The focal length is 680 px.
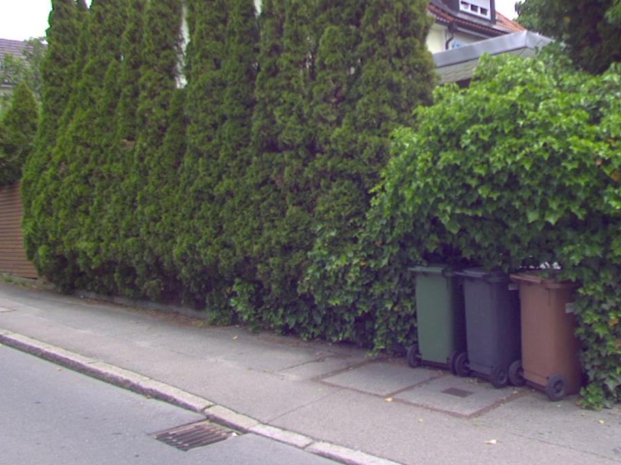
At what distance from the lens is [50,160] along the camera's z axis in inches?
447

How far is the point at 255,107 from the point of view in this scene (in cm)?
761

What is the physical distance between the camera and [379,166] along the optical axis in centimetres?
629

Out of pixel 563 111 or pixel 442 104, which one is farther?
pixel 442 104

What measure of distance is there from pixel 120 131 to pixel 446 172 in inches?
239

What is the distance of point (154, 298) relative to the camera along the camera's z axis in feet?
31.7

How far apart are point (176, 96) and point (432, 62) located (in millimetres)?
3888

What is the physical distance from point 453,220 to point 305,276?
75.6 inches

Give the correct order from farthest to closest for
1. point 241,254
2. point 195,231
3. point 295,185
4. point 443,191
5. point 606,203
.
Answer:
point 195,231
point 241,254
point 295,185
point 443,191
point 606,203

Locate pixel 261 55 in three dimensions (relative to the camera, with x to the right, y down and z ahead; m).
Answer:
(-0.53, -1.90, 7.53)

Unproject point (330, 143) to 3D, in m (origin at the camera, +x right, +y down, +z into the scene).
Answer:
(0.21, -0.87, 6.79)

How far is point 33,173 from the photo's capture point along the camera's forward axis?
11.7 m

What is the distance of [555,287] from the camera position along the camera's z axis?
493cm

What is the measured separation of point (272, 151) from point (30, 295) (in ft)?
20.6

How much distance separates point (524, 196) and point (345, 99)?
2768mm

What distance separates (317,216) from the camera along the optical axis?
7090 mm

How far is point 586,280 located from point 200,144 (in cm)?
490

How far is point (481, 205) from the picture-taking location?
5.22 metres

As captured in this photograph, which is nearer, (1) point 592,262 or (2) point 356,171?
(1) point 592,262

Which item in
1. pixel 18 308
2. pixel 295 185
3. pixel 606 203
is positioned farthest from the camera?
pixel 18 308

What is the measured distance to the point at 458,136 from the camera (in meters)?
5.30

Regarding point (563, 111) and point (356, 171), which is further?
point (356, 171)

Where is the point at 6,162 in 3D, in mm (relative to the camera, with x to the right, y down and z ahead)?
(-5766, -1313, 13600)
